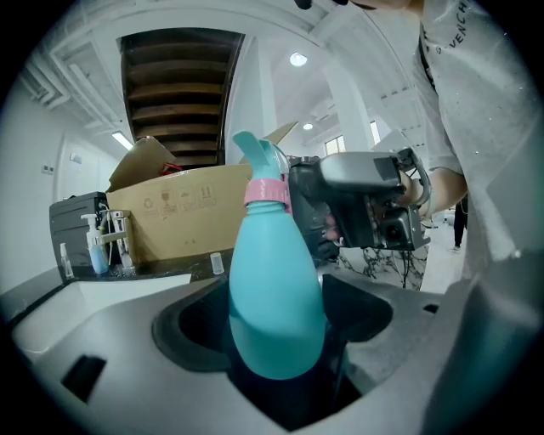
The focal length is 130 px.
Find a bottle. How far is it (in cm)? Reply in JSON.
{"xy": [276, 316], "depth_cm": 5.8}
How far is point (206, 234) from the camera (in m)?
0.38
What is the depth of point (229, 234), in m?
0.41
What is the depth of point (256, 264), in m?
0.07
